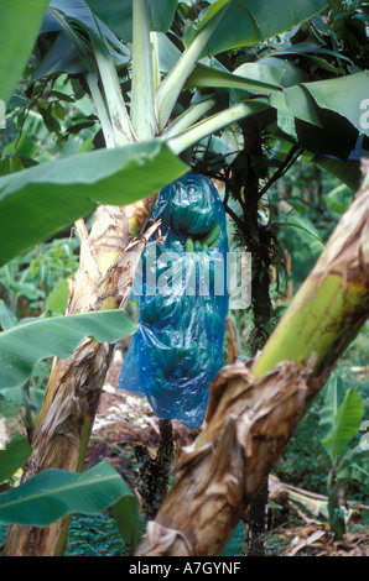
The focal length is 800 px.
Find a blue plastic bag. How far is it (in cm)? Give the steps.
Location: (181, 303)
Endpoints: (169, 417), (196, 174)
Span in pixels = sqrt((196 - 169)^2 + (417 - 174)^2) = 244 px
Actual span: about 109.2 cm
Distance from the camera = focal length * actual span / span in pixels = 800 * 109.2 / 244 = 358.0 cm
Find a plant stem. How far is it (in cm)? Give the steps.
Location: (182, 72)
Endpoints: (159, 131), (223, 9)
Span in pixels = sqrt((223 - 159)^2 + (131 - 9)^2) = 138 px
Actual span: about 59.8 cm
Distance from the camera = focal length * actual span / span in pixels = 800 * 59.8 / 138 = 346.7 cm
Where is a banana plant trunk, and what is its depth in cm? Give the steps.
Location: (86, 362)
Endpoints: (29, 555), (125, 207)
Span in pixels = sqrt((125 - 29)^2 + (555 - 207)^2) = 361 px
Actual span: about 142.6 cm
Distance from the camera = focal length * actual span / span in pixels = 800 * 142.6 / 361 = 316.0 cm
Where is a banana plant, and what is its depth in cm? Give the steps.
Location: (338, 443)
Endpoints: (336, 538), (341, 378)
Span in pixels = sqrt((341 - 336)^2 + (538 - 378)^2) = 160 px
Actual span: about 97.5 cm
Distance from the camera = focal length * actual span / span in pixels = 800 * 97.5 / 160 = 487.5 cm
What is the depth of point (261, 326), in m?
4.074
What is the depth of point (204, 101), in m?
3.615
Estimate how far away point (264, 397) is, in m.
2.456
